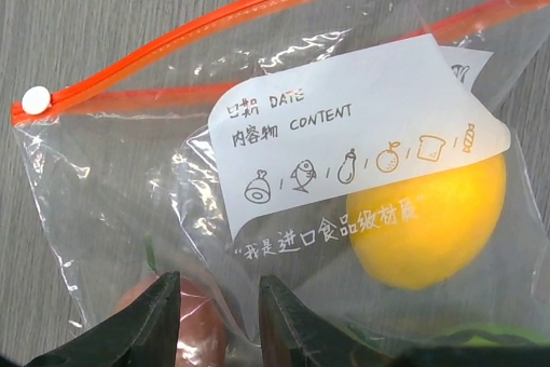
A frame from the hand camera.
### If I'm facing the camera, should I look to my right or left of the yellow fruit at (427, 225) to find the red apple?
right

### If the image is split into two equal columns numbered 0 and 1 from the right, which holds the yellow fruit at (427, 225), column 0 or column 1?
column 0

